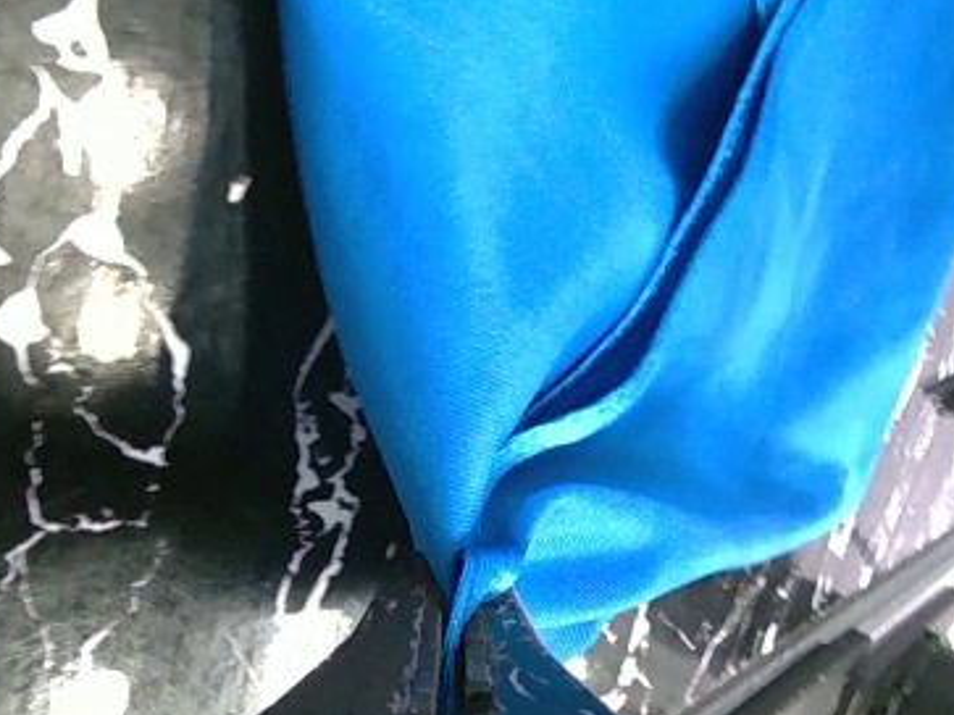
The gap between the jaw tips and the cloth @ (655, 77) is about 0.086 m.
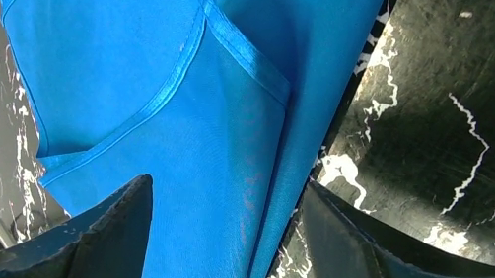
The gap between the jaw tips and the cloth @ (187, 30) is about 0.092 m.
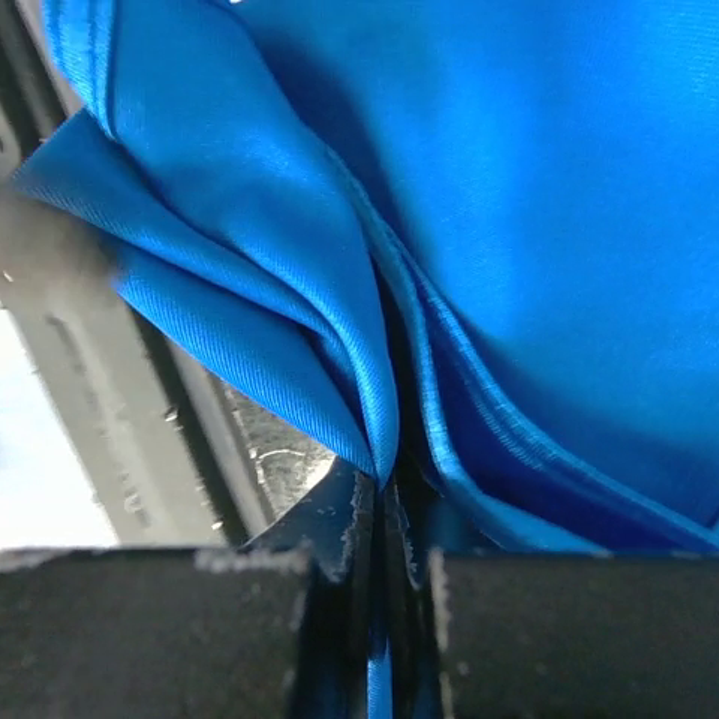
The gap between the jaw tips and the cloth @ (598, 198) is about 0.080 m.
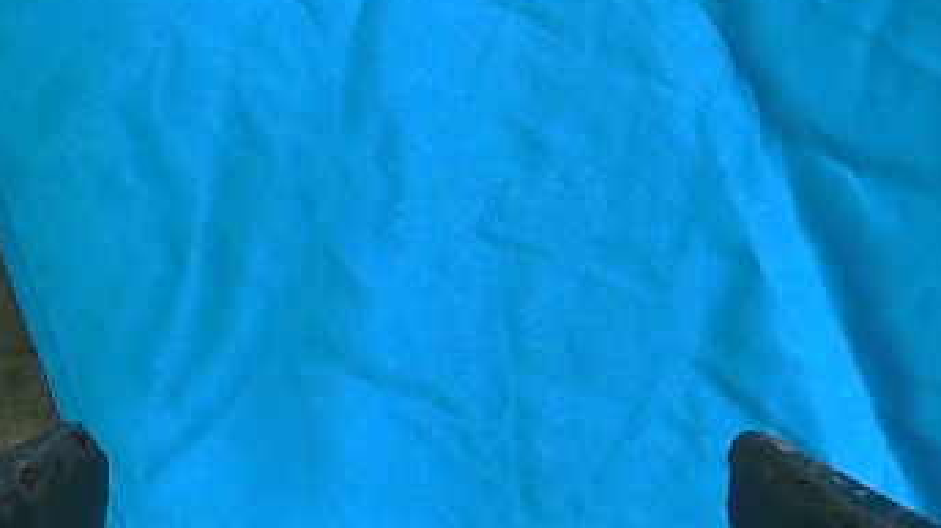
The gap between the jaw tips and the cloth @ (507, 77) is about 0.248 m.
